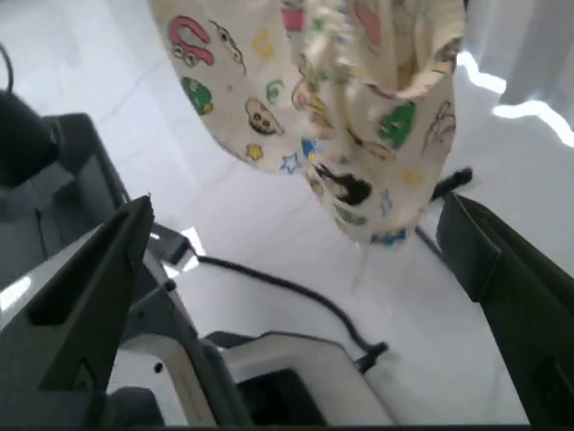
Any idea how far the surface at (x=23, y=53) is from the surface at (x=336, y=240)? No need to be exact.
They're about 2.3 meters apart.
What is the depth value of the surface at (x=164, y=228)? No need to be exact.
Somewhere near 1.3 meters.
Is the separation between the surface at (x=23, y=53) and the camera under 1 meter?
no
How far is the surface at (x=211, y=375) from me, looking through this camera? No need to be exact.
Approximately 0.3 meters.
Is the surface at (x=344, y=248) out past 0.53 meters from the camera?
yes
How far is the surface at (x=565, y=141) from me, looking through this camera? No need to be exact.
About 1.3 meters.
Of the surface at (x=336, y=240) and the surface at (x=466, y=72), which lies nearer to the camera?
I'd say the surface at (x=336, y=240).
